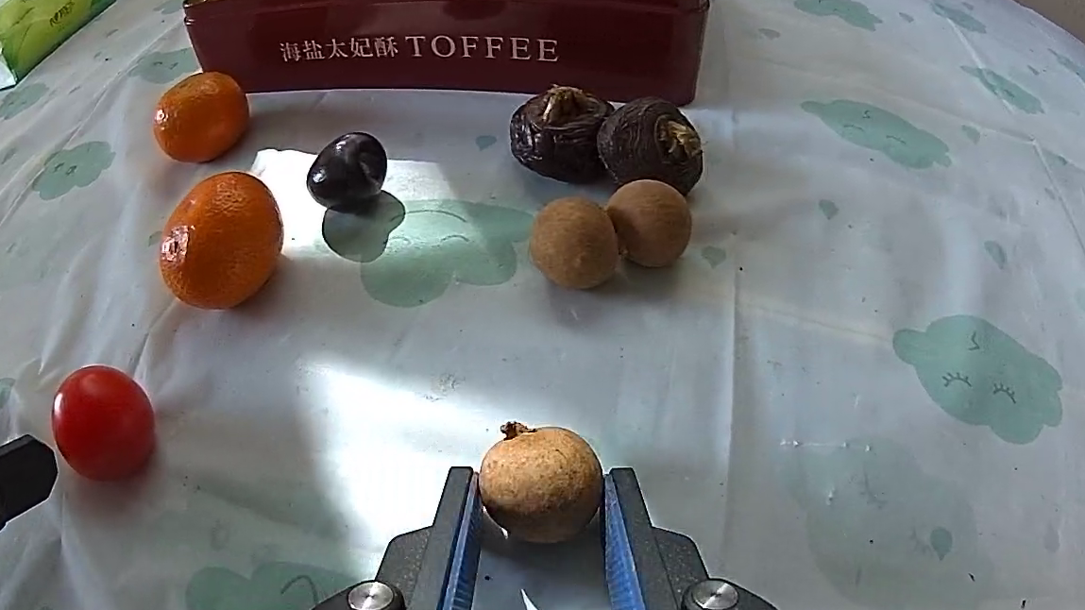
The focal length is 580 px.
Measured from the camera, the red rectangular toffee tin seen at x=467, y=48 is 20.7 centimetres away.
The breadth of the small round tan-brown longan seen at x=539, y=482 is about 2.5 centimetres.
